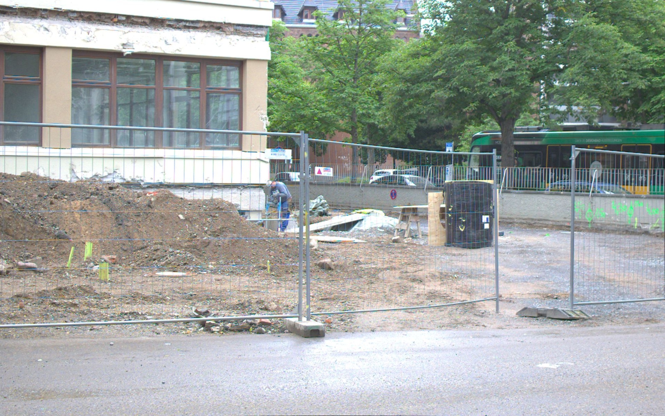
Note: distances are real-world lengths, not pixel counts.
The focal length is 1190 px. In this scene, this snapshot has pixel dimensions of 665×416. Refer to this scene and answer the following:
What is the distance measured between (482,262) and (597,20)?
66.6ft

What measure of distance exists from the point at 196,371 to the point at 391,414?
2.26m

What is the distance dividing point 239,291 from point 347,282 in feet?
7.61

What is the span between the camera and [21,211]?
19640mm

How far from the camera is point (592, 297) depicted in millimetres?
16906

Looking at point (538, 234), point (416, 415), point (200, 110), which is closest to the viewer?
point (416, 415)

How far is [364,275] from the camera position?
18856 millimetres

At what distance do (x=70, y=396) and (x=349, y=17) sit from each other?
4516 centimetres

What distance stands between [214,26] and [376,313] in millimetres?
21053

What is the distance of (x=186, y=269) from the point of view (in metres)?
18.4

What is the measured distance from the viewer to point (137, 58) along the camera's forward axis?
32.4 m

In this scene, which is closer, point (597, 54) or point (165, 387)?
point (165, 387)

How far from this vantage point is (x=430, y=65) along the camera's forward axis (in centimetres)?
4358

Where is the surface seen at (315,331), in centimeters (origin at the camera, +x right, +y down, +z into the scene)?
(-15, 124, 1161)

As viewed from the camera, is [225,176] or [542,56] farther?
[542,56]

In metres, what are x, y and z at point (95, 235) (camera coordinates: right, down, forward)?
(-3.92, 0.53, 19.78)

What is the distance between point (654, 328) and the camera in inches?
510

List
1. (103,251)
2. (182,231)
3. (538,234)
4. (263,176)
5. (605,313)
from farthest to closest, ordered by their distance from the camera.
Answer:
(263,176), (538,234), (182,231), (103,251), (605,313)

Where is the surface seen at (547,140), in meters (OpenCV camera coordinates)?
(9.10, -2.61, 49.73)

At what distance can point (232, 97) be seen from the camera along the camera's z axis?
33369 millimetres

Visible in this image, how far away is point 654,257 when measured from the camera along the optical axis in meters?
23.7

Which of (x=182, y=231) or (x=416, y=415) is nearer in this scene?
(x=416, y=415)

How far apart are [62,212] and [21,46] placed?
11.5 metres
